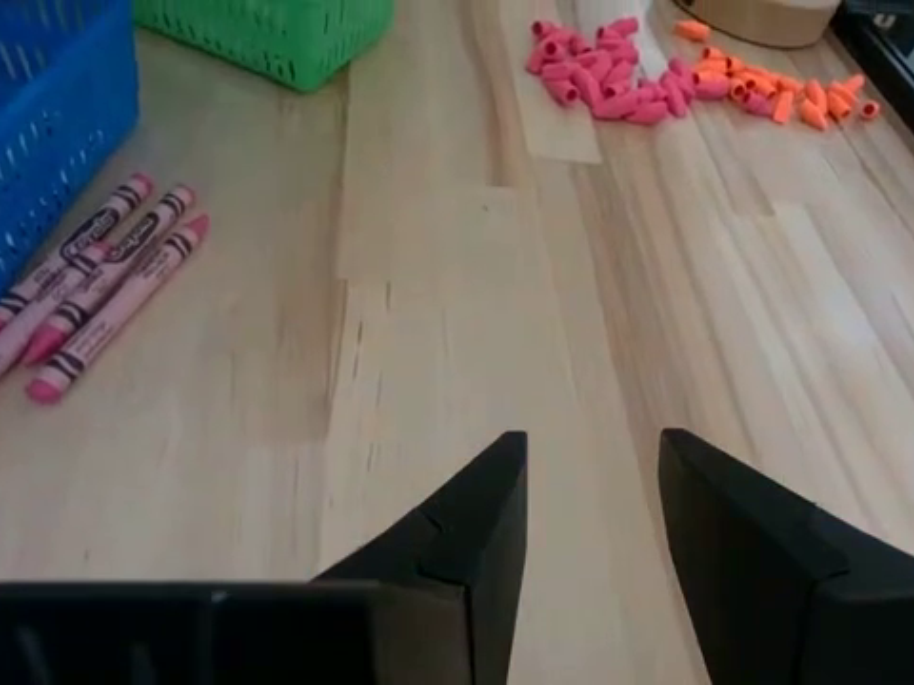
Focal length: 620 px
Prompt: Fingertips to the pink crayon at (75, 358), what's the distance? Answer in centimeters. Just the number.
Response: 18.7

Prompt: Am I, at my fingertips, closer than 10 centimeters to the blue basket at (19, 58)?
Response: no

